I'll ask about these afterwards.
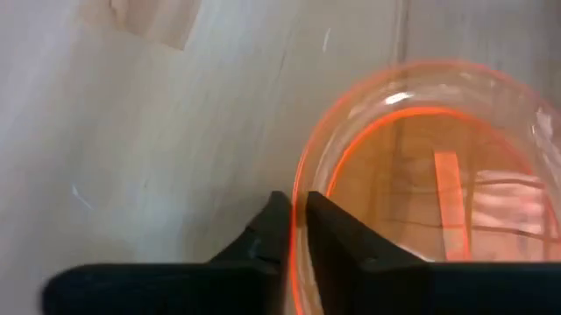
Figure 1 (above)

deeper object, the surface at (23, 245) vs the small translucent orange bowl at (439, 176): small translucent orange bowl at (439, 176)
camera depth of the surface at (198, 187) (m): 0.10
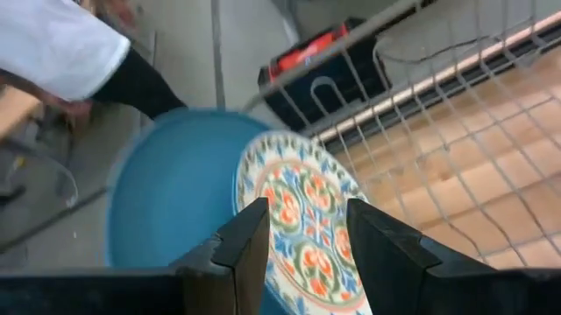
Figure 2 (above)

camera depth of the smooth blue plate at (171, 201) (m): 0.21
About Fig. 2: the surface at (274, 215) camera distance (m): 0.24
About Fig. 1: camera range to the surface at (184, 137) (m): 0.10
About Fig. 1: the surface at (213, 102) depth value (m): 0.11
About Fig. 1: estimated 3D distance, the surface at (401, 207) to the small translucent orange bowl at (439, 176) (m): 0.02
